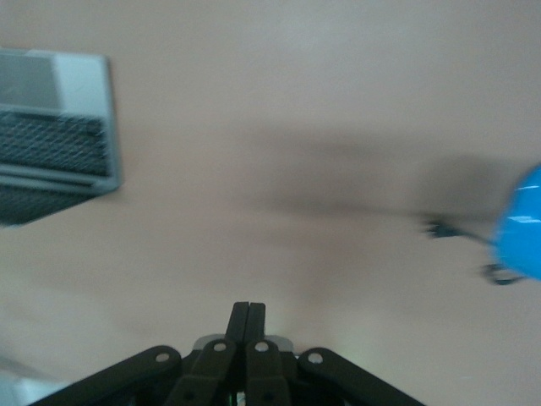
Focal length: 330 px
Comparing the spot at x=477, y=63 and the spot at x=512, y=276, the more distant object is the spot at x=512, y=276.
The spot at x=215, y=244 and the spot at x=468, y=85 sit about 46.2 centimetres from each other.
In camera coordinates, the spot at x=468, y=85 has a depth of 43.5 centimetres.
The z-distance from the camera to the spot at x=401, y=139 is 47.6 centimetres.
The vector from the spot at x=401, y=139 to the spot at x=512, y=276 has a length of 29.6 centimetres.
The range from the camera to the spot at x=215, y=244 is 59.6 centimetres.
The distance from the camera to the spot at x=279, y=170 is 52.3 centimetres.
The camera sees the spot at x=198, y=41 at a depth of 46.7 centimetres.
